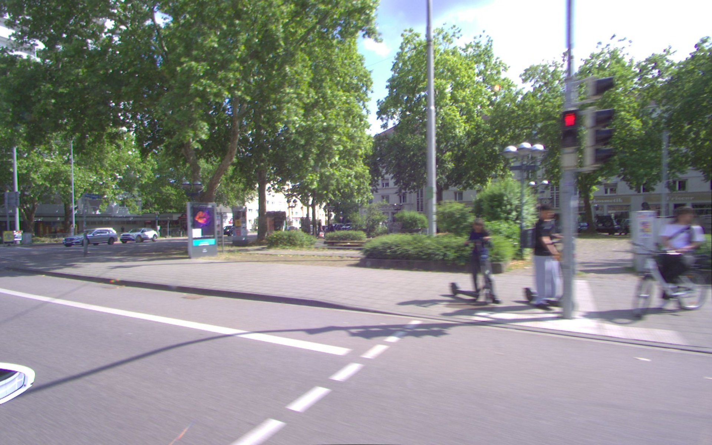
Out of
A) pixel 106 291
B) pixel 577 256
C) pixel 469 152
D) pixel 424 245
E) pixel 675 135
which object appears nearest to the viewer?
pixel 577 256

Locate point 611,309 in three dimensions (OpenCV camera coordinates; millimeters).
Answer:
(4509, 1355, 6431)

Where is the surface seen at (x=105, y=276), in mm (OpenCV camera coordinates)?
(-7961, 1432, 11548)

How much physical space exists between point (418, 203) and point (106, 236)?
4853 centimetres

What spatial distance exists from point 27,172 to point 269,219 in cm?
2583

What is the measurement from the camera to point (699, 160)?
34.5 metres

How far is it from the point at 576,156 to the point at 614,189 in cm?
6303

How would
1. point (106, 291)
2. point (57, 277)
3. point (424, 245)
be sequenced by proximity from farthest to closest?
point (57, 277), point (424, 245), point (106, 291)

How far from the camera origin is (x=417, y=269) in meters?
11.3

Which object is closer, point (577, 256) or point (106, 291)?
point (577, 256)

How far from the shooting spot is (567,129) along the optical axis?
5507 mm

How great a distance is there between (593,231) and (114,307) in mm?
42214

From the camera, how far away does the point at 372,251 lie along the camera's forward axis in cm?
1225

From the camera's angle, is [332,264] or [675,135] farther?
[675,135]

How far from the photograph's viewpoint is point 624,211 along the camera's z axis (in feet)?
170

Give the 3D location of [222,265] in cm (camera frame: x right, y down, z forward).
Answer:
(-490, 129, 1334)

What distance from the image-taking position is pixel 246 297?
8.26 metres

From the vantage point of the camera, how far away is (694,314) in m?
5.97

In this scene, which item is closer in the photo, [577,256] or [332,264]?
[577,256]

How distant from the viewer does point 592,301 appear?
7.01 metres

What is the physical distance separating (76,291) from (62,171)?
39901 mm

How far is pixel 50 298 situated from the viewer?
8.55 meters

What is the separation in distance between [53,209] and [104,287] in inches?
2514
